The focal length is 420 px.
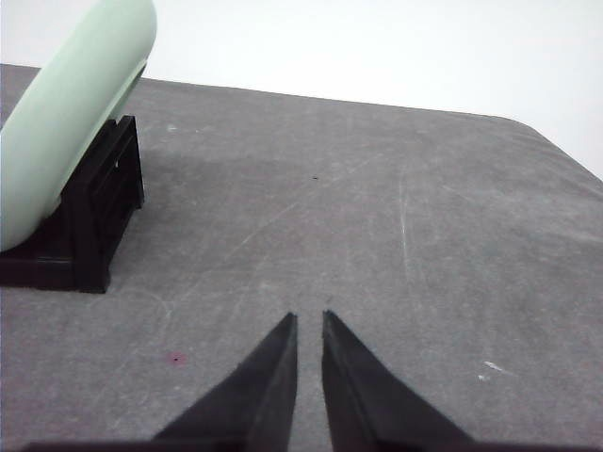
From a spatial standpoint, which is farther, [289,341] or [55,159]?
[55,159]

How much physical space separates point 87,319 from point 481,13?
656 mm

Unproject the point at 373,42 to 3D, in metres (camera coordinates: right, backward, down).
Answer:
(0.098, -0.655, -0.279)

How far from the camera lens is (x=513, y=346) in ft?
0.950

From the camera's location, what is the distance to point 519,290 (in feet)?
1.120

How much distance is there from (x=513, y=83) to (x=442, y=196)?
1.162 ft

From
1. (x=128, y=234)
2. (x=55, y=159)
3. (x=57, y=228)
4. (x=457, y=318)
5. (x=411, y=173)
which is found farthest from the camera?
(x=411, y=173)

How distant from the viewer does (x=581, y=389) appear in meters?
0.266

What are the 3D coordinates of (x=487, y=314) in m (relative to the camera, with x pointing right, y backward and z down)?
(0.130, -0.312, 0.066)

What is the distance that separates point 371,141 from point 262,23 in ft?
0.826

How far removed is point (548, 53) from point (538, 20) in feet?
0.182

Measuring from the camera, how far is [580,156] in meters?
0.762

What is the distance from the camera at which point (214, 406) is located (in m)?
0.076

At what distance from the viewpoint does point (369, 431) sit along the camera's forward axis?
68 millimetres

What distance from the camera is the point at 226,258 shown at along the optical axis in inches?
12.93

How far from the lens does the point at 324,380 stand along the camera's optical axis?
0.110m

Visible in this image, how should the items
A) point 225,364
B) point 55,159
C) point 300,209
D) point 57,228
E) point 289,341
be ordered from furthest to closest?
point 300,209 → point 57,228 → point 225,364 → point 55,159 → point 289,341

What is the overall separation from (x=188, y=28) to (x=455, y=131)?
431mm

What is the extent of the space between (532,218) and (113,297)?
401 mm

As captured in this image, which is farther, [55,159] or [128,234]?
[128,234]

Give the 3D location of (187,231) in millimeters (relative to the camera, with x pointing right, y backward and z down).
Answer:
(-101, -352, 5)

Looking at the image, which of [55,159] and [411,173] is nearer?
[55,159]

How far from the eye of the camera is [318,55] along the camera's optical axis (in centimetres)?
66.3
